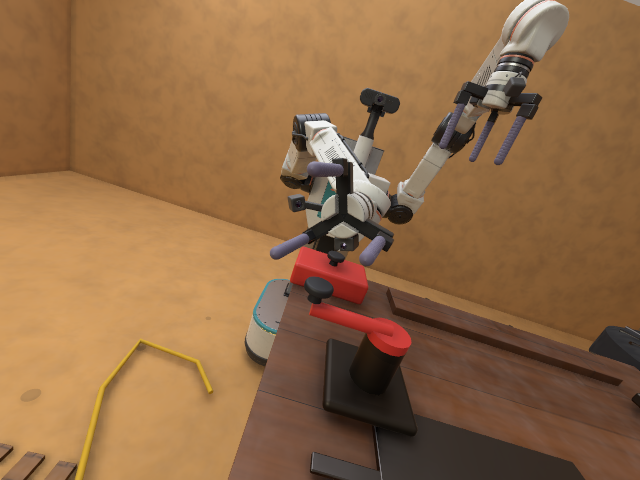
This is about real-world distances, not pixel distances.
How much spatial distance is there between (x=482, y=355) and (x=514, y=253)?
109.63 inches

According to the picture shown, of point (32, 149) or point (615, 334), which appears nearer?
point (615, 334)

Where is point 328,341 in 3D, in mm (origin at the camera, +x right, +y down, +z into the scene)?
(14, 169, 455)

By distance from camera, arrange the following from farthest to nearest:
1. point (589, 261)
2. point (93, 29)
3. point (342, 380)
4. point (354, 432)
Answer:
point (589, 261)
point (93, 29)
point (342, 380)
point (354, 432)

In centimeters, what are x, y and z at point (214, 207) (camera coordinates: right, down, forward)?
(-112.0, -34.5, 289.7)

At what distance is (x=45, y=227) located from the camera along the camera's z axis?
1.842m

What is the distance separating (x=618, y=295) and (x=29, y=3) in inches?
236.18

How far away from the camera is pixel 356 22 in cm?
228.8

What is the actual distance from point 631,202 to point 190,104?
4.302m

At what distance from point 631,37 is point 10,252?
4.626m

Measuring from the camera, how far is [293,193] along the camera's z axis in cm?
279.3

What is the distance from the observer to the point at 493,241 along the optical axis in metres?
2.819

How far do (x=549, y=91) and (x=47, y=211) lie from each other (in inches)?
163.81

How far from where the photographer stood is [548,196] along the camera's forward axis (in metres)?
2.640

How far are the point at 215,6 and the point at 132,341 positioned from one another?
8.753 feet

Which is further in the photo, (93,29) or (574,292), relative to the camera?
(574,292)

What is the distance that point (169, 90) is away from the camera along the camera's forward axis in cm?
255.3

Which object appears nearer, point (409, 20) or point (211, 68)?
point (409, 20)

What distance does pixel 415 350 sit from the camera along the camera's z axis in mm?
552

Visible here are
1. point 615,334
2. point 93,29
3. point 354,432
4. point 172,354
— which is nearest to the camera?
point 354,432

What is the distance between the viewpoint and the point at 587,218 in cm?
268.3

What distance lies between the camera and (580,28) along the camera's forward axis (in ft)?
7.228

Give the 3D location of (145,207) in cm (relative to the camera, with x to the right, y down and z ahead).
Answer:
(-167.8, -31.2, 262.4)
